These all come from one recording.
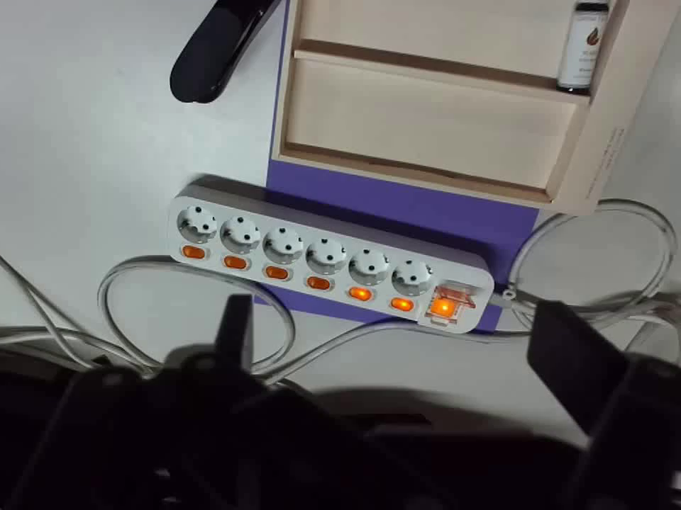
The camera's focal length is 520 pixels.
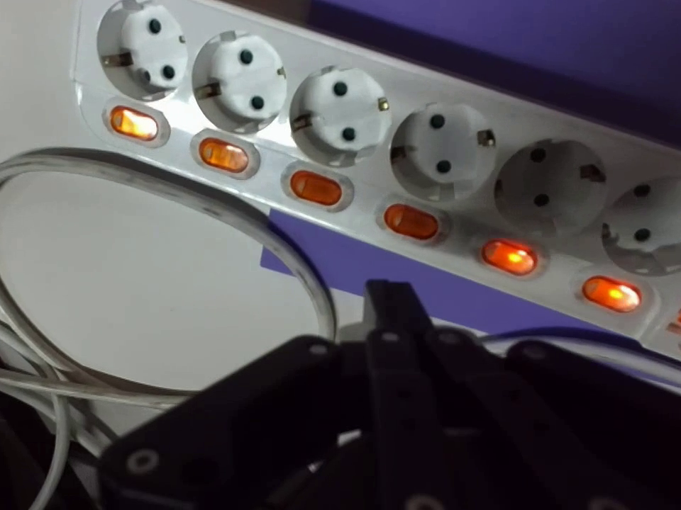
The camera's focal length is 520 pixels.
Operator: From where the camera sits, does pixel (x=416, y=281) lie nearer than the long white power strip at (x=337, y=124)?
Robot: no
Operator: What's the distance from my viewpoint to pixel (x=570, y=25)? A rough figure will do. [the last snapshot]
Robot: The camera sees pixel (x=570, y=25) at a depth of 216 millimeters.
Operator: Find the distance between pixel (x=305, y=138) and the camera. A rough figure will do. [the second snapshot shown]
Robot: The camera sees pixel (x=305, y=138) at a depth of 216 millimeters.
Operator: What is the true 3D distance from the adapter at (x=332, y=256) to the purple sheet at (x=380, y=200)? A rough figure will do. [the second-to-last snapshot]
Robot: In the real scene, the adapter at (x=332, y=256) and the purple sheet at (x=380, y=200) are separated by 72 millimeters, point to point.
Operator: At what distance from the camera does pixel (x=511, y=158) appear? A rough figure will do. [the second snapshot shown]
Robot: As far as I can tell, pixel (x=511, y=158) is 213 millimeters from the camera.
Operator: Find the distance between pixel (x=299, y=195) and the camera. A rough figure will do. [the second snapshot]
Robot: Pixel (x=299, y=195) sits 220 millimeters from the camera.
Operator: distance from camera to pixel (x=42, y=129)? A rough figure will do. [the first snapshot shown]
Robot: The camera sees pixel (x=42, y=129) at a depth of 485 millimeters.
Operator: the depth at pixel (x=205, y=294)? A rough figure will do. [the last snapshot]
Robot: Pixel (x=205, y=294) sits 292 millimeters from the camera.
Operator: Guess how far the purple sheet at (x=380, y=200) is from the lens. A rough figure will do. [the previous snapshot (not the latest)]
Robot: Seen from the camera, the purple sheet at (x=380, y=200) lies at a depth of 508 millimeters.
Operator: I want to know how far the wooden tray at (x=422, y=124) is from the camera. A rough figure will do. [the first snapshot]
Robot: The wooden tray at (x=422, y=124) is at a depth of 467 millimeters.
